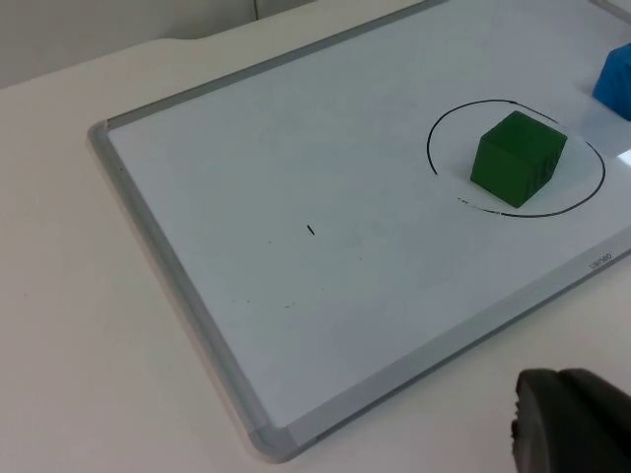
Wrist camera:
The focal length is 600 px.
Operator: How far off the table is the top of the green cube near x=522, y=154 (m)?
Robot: about 0.052 m
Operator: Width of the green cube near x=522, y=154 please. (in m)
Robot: about 0.070 m
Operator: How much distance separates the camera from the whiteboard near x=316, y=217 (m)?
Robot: about 0.515 m
